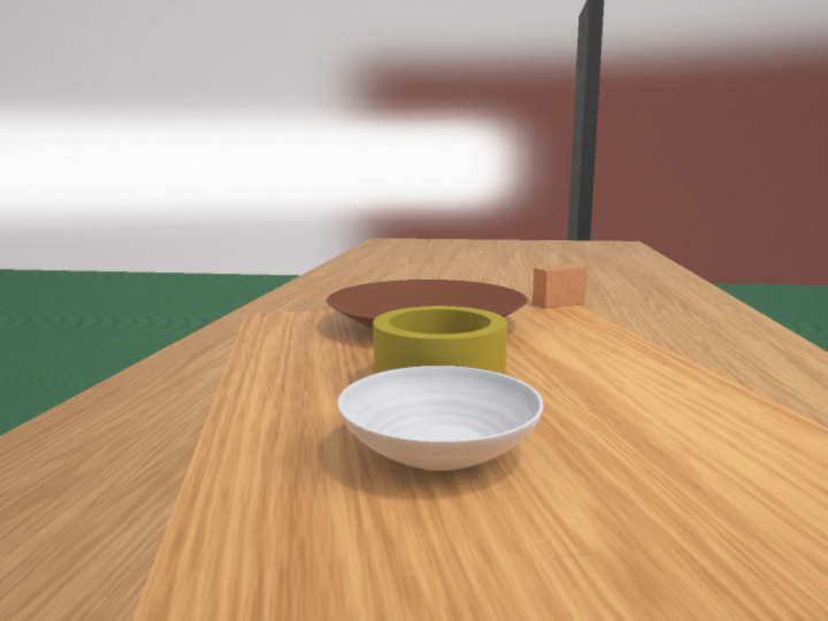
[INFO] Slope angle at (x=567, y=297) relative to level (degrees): 90
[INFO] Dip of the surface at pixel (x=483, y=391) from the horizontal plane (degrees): 51
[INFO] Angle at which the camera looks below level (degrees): 13
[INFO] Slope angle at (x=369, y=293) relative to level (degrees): 33
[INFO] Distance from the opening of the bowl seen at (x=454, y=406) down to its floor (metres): 0.03
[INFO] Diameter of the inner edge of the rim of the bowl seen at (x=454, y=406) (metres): 0.11
